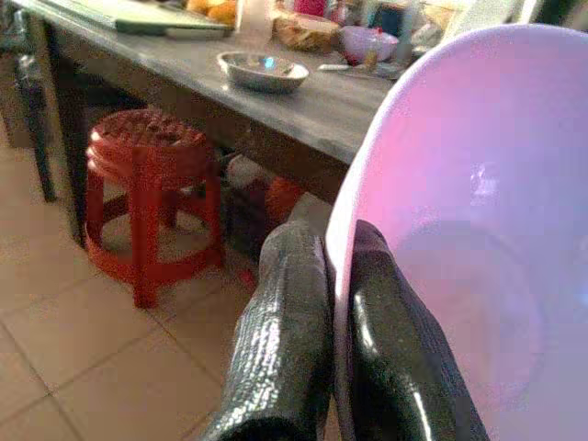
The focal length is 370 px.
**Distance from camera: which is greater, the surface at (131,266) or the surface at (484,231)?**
the surface at (131,266)

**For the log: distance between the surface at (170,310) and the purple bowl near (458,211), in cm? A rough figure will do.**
99 cm

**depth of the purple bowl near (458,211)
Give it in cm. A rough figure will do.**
14 cm

